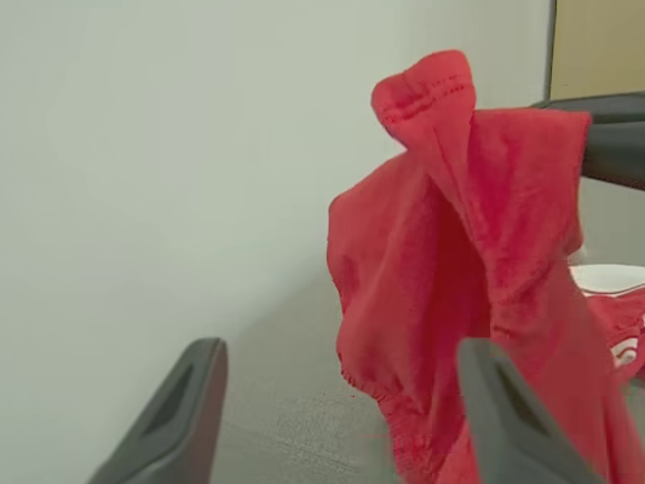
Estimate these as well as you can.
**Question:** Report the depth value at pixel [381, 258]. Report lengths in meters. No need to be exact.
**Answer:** Around 0.30 meters

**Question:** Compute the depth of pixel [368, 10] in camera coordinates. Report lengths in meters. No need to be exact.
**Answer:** Around 0.89 meters

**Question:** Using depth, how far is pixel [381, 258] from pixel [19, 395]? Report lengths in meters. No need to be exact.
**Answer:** Around 0.41 meters

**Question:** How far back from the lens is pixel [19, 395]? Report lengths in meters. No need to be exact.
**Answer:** Around 0.53 meters

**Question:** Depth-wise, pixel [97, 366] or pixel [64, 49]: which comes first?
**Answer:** Pixel [64, 49]

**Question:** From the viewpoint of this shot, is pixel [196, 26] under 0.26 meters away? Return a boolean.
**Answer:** False

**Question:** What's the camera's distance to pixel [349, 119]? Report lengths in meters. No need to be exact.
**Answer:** Around 0.90 meters

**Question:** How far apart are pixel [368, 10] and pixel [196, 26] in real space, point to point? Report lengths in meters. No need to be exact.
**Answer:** Around 0.35 meters

